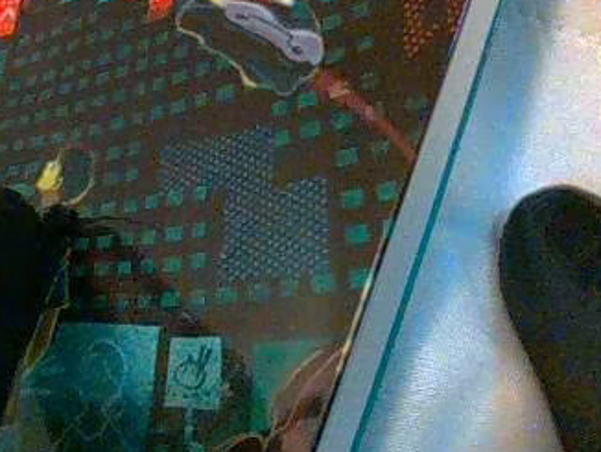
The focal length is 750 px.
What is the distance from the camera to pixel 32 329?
0.324ft

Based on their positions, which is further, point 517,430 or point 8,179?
point 8,179

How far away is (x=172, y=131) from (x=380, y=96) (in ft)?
0.10

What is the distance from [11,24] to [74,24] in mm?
15

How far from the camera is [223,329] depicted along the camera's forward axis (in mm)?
88

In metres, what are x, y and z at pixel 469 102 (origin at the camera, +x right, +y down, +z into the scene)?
(0.020, -0.015, 0.092)

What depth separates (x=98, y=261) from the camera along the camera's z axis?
0.10 m

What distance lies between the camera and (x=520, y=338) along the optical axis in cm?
9.4

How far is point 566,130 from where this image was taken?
0.326 feet

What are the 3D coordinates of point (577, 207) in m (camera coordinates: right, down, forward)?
(0.032, -0.002, 0.093)

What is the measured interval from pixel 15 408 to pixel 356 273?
2.03 inches

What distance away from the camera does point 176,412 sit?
0.09m

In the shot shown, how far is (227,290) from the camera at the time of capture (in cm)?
8.9

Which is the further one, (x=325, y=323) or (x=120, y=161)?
(x=120, y=161)

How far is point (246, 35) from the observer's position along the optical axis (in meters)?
0.10

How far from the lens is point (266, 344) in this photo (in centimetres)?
8.5

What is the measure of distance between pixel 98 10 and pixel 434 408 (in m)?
0.08

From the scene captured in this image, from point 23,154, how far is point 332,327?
0.198 feet

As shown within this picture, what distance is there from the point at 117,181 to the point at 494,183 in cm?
5.1

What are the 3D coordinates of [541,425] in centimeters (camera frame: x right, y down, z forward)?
(2.7, 2.2, 9.1)

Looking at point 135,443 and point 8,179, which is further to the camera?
point 8,179
